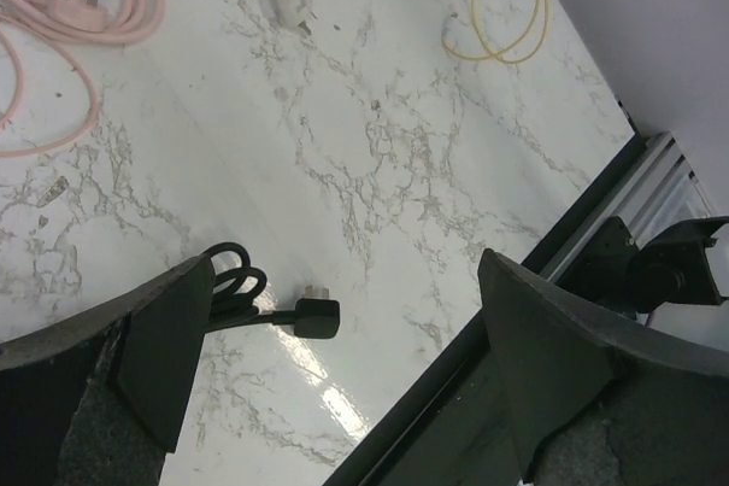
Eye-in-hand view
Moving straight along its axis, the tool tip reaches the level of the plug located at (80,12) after 230 mm.
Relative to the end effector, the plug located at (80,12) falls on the left.
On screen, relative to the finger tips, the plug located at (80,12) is higher.
